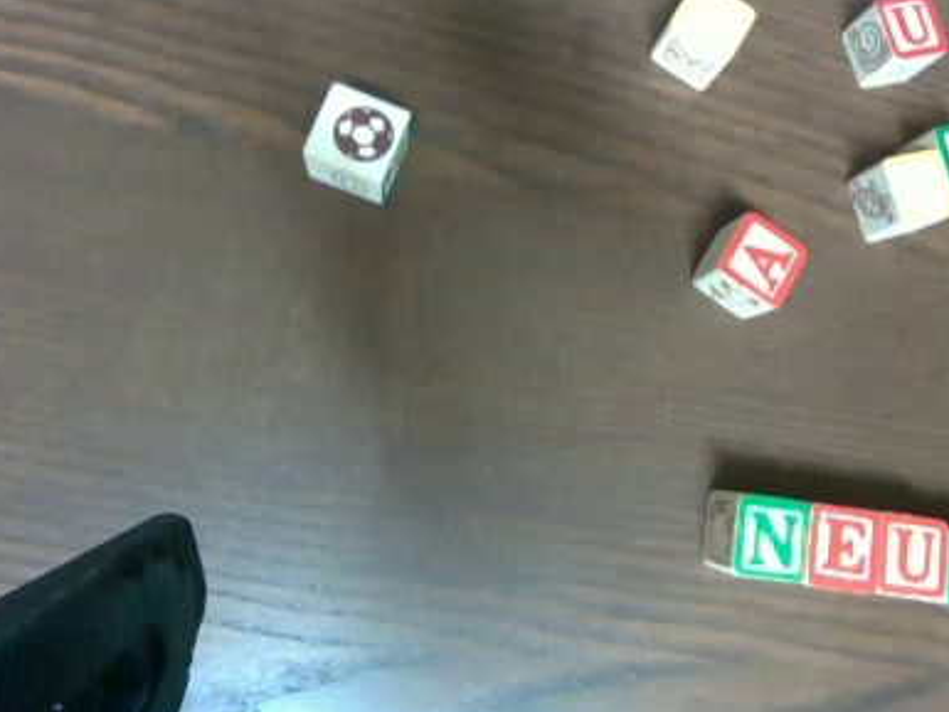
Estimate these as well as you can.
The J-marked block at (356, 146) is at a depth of 0.29 m.
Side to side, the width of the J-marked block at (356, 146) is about 0.03 m.
